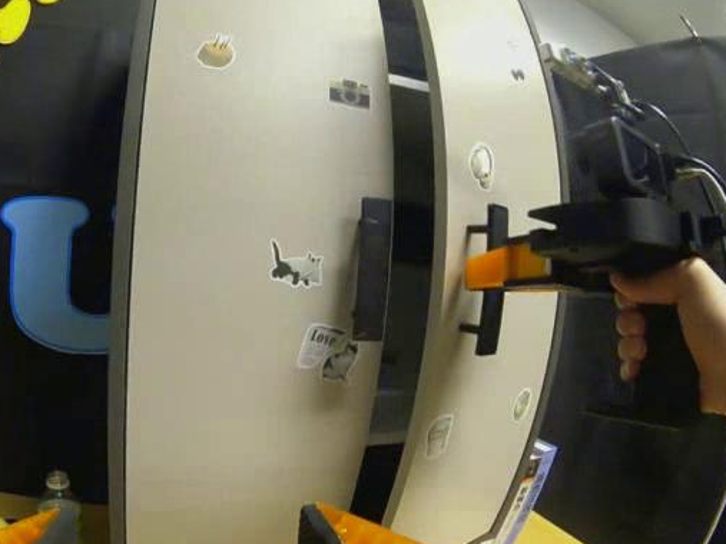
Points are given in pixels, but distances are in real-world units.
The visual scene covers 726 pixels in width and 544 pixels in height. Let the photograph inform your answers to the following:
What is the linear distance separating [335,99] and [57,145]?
0.538 meters

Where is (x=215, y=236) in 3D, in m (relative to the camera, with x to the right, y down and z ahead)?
(-0.133, -0.037, 0.402)

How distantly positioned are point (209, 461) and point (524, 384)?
380mm

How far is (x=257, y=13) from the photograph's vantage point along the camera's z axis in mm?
418

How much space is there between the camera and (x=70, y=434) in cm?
67.0

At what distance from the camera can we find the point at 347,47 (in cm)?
45.7

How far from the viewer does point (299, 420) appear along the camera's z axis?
44.5 cm

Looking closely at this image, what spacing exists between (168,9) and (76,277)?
53.9 cm

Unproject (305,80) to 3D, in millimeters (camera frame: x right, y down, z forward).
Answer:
(-43, -223, 437)

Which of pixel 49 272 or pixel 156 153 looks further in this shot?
pixel 49 272

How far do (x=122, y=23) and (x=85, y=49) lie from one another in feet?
0.329

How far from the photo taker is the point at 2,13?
22.31 inches

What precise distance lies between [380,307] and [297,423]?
0.158 metres

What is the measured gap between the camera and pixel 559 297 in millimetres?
568

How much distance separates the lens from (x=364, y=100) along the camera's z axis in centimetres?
46.2

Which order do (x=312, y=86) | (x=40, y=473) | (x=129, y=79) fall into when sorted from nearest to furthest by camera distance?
(x=129, y=79) < (x=312, y=86) < (x=40, y=473)

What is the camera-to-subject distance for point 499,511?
0.569 m

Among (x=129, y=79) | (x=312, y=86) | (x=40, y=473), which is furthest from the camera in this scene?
(x=40, y=473)

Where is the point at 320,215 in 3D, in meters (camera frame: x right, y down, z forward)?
(-0.040, -0.062, 0.442)

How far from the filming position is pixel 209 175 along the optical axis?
15.67 inches

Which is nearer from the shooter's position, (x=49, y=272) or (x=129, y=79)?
(x=129, y=79)

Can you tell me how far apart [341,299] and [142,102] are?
29.2 cm
